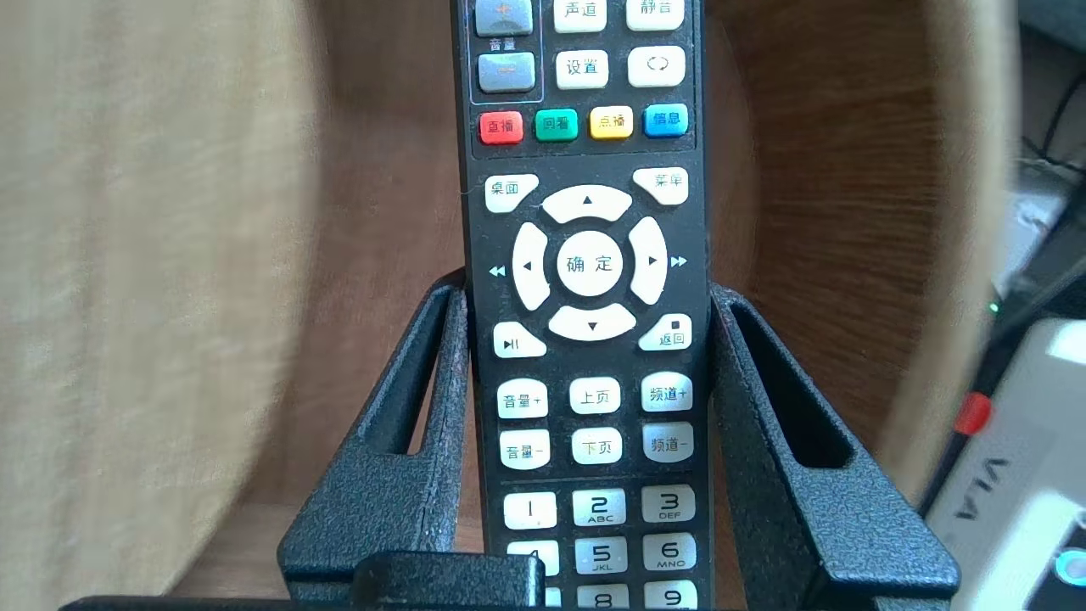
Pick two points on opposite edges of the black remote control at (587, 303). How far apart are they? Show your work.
Real size ≈ 4.5 cm
Edges: (469, 306), (708, 300)
Apparent size = √((708 - 469)² + (306 - 300)²) = 239 px
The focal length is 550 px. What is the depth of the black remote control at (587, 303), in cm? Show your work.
Depth = focal length · real size / apparent size = 550 · 4.5 / 239 = 10.4 cm
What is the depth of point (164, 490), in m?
0.158
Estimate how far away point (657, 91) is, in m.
0.101
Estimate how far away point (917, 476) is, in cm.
16.7
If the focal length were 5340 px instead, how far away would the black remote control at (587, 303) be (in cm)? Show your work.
Depth = focal length · real size / apparent size = 5340 · 4.5 / 239 = 100.5 cm
